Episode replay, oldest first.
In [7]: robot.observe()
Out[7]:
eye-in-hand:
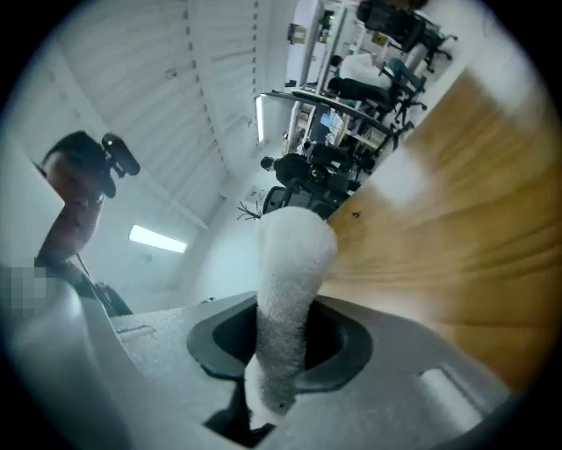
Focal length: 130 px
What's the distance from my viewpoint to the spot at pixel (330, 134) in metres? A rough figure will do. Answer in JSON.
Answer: {"answer_m": 2.2}
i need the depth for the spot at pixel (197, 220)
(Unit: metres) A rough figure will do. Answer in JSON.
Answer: {"answer_m": 2.5}
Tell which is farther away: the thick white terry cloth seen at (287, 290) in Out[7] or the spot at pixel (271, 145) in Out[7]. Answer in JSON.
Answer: {"answer": "spot at pixel (271, 145) in Out[7]"}
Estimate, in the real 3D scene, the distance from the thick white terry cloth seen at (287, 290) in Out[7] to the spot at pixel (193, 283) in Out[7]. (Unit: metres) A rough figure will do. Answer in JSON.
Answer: {"answer_m": 3.5}
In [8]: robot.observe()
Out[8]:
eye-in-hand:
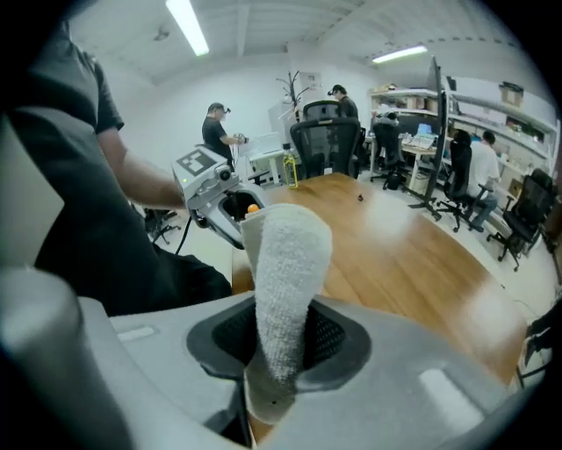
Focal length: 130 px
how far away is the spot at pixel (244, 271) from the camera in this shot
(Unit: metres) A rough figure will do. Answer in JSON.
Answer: {"answer_m": 0.3}
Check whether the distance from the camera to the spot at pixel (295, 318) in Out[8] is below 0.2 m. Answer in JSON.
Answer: {"answer": true}
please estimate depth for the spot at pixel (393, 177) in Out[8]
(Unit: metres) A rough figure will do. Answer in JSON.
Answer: {"answer_m": 1.7}
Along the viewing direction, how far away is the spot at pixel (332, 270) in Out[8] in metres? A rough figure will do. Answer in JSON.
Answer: {"answer_m": 0.3}
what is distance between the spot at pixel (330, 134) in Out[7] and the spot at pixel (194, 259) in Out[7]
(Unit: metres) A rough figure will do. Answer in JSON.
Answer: {"answer_m": 4.1}
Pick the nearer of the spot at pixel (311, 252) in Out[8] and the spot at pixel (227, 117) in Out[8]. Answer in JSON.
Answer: {"answer": "spot at pixel (311, 252) in Out[8]"}
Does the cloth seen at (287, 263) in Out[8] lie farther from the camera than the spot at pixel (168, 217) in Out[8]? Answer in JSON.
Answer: {"answer": false}
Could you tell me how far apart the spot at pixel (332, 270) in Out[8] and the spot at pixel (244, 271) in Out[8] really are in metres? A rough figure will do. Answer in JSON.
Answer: {"answer_m": 0.2}
